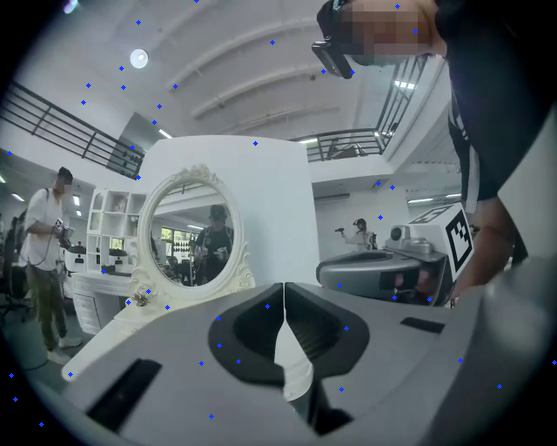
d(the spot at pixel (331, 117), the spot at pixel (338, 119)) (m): 0.30
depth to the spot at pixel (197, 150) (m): 1.52
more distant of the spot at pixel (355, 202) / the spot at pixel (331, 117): spot at pixel (331, 117)
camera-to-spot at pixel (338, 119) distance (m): 3.80
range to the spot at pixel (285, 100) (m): 3.55
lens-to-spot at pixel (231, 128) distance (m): 4.40
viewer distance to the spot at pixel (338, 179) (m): 2.49
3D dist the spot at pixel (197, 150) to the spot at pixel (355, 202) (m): 3.67
